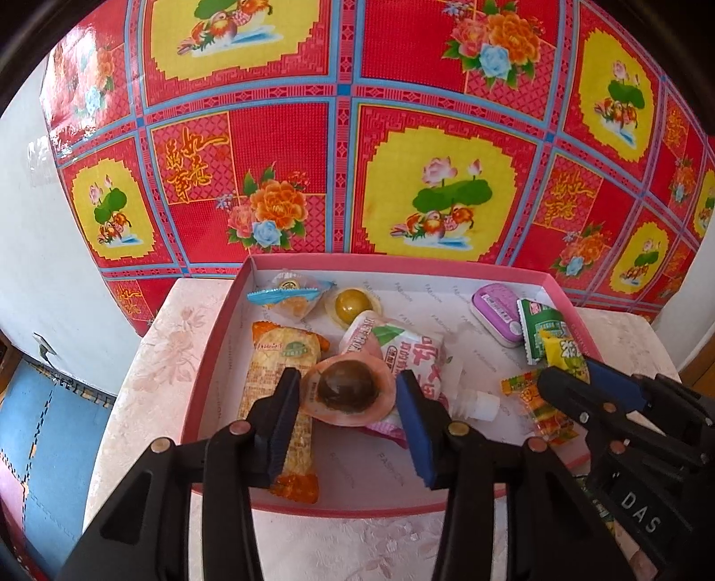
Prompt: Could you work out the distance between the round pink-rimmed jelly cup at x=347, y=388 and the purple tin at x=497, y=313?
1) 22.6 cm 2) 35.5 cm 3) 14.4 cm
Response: 3

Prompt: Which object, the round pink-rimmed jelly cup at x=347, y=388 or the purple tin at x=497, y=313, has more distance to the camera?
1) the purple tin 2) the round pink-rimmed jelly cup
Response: 1

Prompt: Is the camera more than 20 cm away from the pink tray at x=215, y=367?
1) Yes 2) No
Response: 2

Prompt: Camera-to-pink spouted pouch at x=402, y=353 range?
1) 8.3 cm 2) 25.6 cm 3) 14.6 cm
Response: 3

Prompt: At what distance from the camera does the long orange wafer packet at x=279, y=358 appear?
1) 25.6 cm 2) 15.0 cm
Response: 2

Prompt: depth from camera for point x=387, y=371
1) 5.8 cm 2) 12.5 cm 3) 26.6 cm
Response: 2

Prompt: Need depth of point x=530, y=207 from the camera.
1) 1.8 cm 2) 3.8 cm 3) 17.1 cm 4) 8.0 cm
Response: 3

